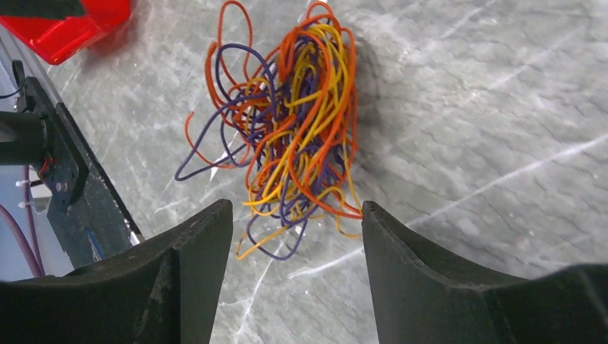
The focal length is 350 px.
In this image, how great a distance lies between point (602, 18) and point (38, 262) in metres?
0.592

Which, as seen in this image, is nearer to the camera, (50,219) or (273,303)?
(273,303)

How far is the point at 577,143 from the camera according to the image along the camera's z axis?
0.138 m

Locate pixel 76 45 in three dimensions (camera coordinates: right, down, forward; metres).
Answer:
(-0.219, -0.122, 0.331)

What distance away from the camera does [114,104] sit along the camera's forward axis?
0.349 metres

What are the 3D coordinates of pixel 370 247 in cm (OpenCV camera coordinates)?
(2.4, 2.7, 12.4)

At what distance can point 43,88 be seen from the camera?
449mm

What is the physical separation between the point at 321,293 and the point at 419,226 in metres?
0.075

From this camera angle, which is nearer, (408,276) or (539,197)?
(408,276)

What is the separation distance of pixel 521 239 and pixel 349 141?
0.308 feet

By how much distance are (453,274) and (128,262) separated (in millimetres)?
73

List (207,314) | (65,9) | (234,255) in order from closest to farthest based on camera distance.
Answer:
1. (207,314)
2. (65,9)
3. (234,255)

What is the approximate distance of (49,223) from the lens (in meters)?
0.444

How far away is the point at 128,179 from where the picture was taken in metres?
0.337

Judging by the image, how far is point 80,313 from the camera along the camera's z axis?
0.169 ft

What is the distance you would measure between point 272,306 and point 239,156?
0.105 metres

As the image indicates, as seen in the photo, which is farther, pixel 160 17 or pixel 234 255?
pixel 160 17

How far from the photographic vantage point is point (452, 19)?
0.536 feet

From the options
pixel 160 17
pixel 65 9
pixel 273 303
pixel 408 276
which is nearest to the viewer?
pixel 408 276

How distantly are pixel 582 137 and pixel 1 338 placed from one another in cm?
18.0

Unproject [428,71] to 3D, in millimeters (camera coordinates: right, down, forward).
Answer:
(62, -50, 171)

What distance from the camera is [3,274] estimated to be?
555 millimetres

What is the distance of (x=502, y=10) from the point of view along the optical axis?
151 mm
